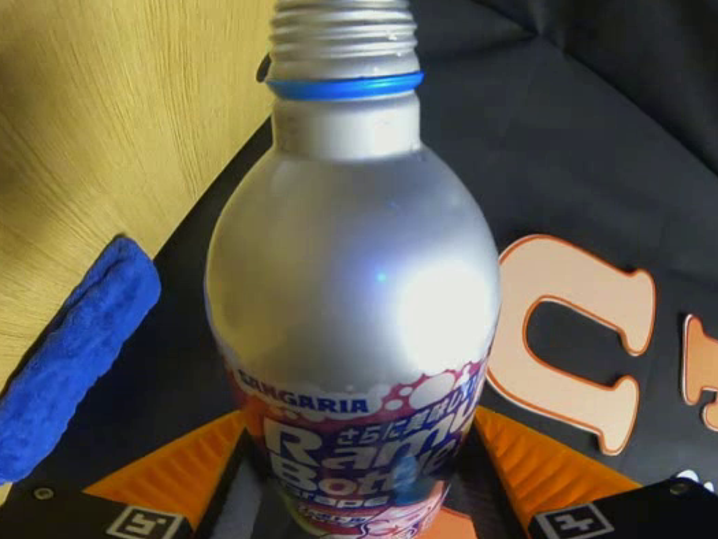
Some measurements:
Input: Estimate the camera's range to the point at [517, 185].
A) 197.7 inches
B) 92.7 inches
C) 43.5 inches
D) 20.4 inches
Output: D)
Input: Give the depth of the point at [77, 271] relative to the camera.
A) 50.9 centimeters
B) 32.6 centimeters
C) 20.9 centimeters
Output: B)
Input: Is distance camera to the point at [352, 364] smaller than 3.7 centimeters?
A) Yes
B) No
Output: B)
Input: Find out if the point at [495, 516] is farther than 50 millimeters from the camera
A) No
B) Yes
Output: B)
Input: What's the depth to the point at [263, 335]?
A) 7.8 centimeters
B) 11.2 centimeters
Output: A)
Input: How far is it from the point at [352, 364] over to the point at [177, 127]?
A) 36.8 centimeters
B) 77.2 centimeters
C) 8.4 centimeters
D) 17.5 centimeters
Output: A)
